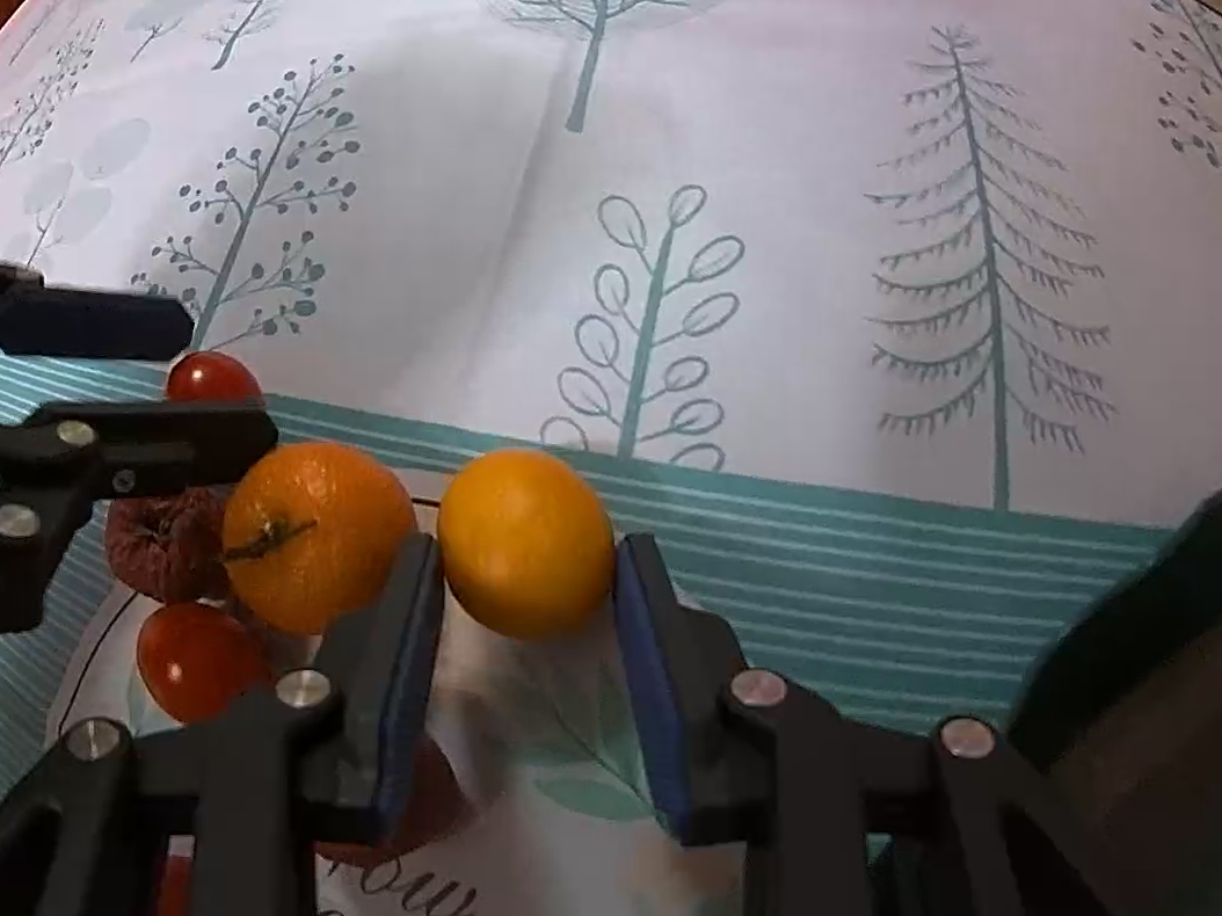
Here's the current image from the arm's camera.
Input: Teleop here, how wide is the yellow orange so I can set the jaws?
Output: roughly 1.1 inches
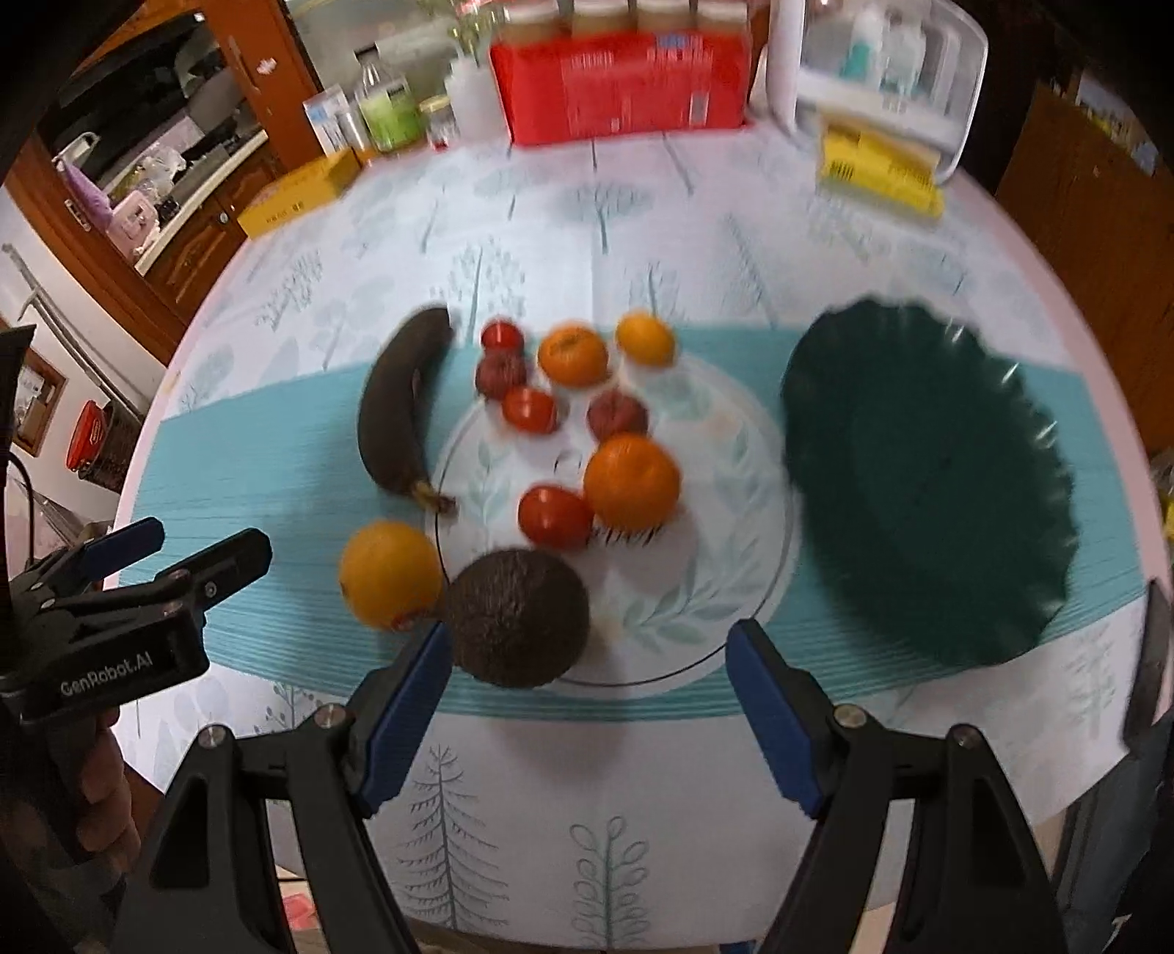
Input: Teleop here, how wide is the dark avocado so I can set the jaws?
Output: roughly 2.3 inches
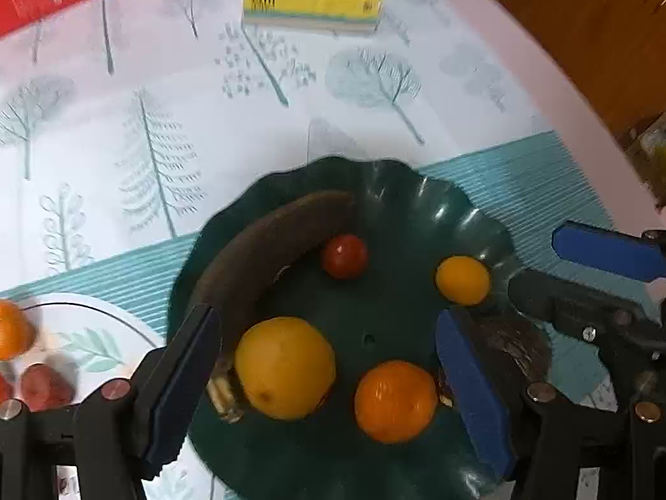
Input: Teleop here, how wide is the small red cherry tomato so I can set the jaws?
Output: roughly 1.1 inches
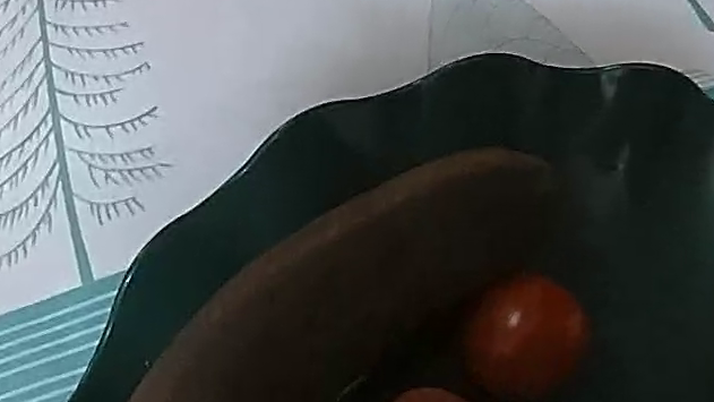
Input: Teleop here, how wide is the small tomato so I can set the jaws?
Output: roughly 1.1 inches
